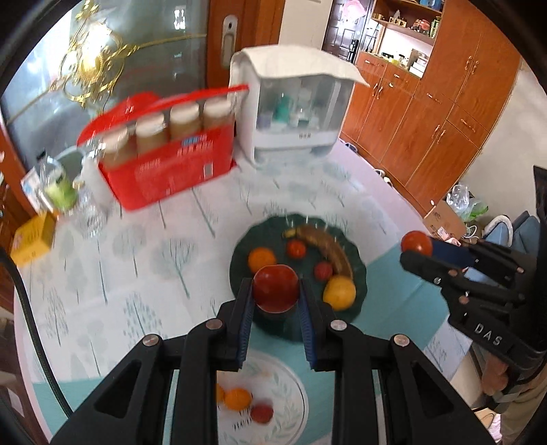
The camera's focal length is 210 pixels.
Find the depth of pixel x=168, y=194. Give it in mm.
about 423 millimetres
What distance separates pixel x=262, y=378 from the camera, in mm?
about 263 millimetres
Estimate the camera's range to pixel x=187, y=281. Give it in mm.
about 335 millimetres
